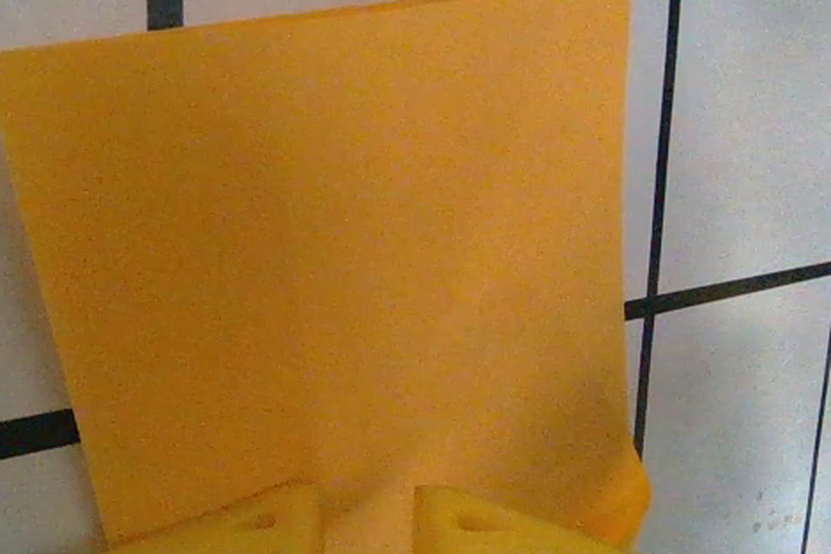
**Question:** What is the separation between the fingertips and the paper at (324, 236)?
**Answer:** Approx. 3.8 cm

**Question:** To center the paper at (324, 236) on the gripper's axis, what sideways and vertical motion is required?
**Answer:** Left by 0.5 cm, up by 3.6 cm

